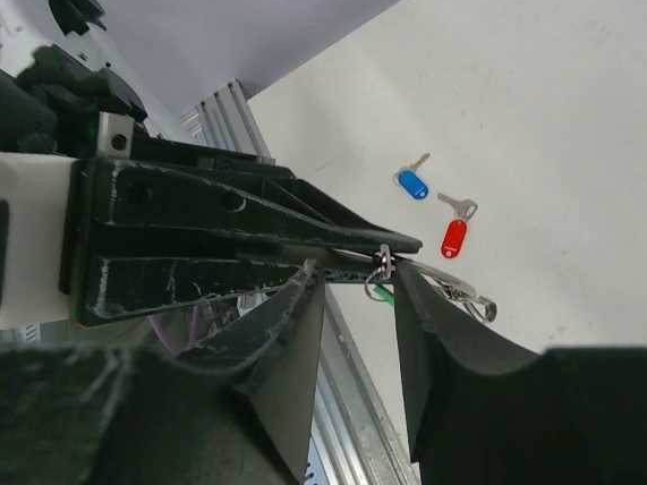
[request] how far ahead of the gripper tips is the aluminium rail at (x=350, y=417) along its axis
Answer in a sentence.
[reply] Counting only the direction the gripper points, the aluminium rail at (x=350, y=417) is ahead of the jaw tips by 0.055 m.
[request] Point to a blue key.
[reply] (x=409, y=183)
